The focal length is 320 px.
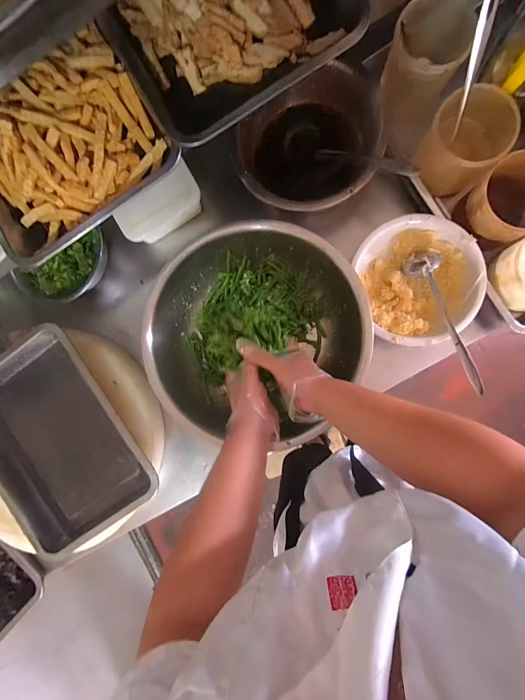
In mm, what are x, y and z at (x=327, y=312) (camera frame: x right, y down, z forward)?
(127, -75, 626)

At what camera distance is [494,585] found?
19.6 centimetres

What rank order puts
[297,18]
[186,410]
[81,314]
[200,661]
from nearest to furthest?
[200,661] < [297,18] < [186,410] < [81,314]

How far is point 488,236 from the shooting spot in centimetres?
54.7

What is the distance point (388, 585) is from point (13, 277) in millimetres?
829

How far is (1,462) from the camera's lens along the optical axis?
68.0cm

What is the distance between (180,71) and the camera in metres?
0.442

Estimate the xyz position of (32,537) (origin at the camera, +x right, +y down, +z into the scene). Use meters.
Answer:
(-0.476, 0.387, 0.657)

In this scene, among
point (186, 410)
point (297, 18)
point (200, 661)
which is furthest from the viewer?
point (186, 410)

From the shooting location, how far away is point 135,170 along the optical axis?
450 millimetres

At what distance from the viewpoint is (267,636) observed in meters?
0.231

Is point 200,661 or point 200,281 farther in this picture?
point 200,281

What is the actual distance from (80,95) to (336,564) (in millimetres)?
638

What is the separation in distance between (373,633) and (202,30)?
0.640 meters

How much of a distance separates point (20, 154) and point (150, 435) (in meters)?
0.505

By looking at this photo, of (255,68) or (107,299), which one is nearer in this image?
(255,68)

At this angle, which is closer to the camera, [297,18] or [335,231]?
[297,18]

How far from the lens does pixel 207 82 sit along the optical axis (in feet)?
1.450

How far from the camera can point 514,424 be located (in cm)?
144.5

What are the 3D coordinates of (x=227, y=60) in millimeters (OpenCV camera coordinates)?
(-47, -385, 424)

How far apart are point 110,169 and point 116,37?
0.166 m

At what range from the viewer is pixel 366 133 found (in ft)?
2.084

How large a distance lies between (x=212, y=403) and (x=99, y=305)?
351 millimetres
